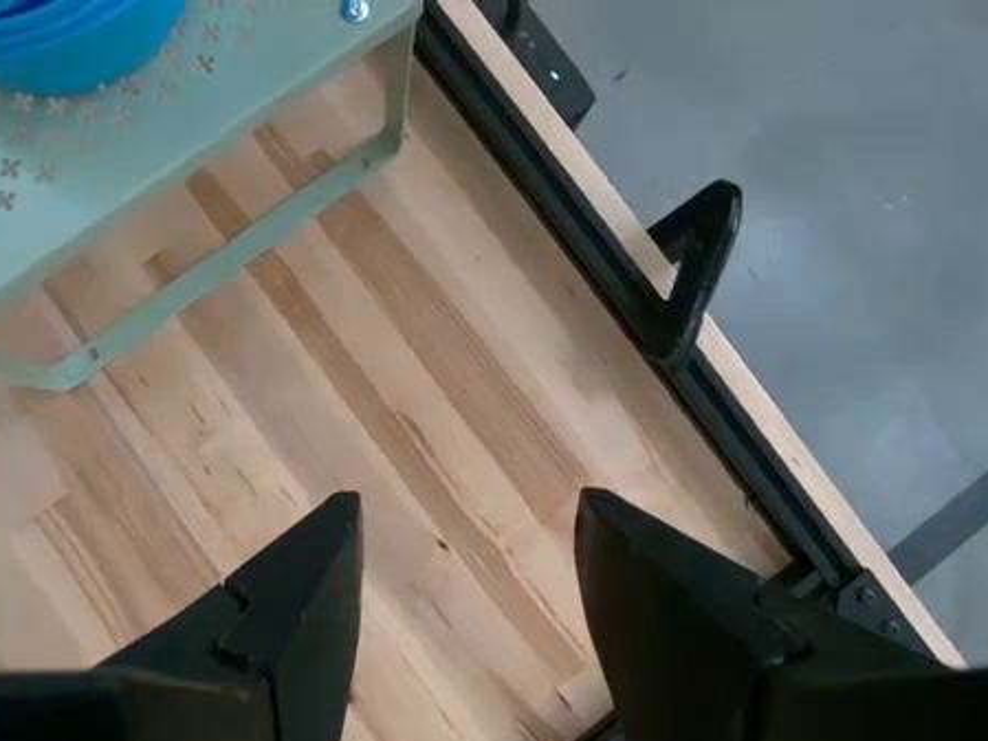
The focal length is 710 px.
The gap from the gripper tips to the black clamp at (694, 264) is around 28.9cm.
